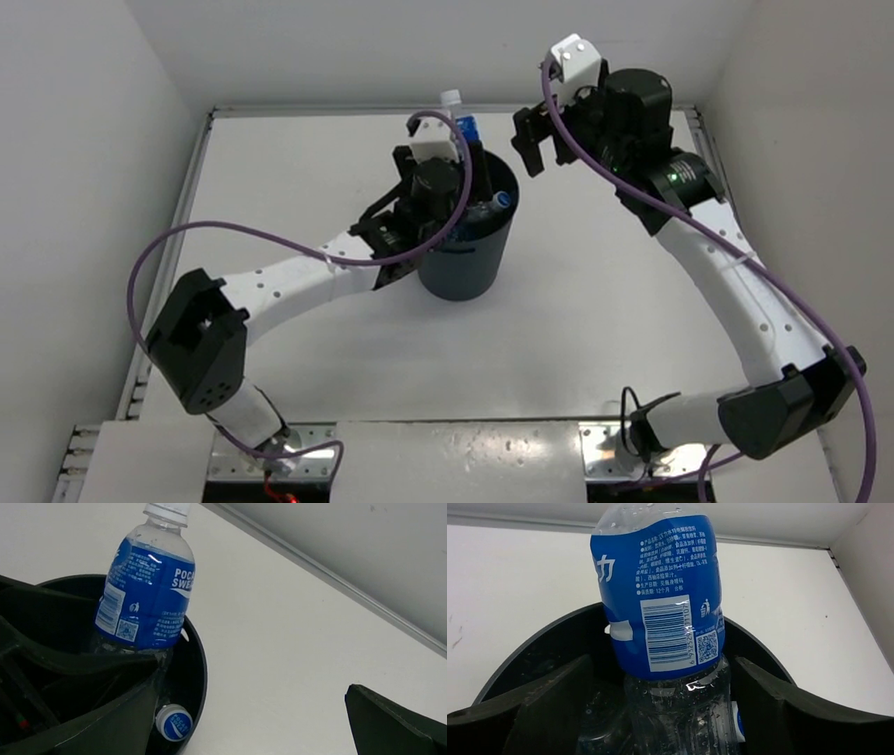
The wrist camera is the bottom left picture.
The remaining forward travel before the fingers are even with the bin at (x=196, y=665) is 9 centimetres.
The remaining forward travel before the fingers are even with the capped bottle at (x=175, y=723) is 5 centimetres.
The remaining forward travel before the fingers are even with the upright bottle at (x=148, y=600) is 9 centimetres.
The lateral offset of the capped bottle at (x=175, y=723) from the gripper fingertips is 7 centimetres left.
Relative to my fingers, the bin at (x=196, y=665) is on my left.
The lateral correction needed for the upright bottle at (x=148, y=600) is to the left.
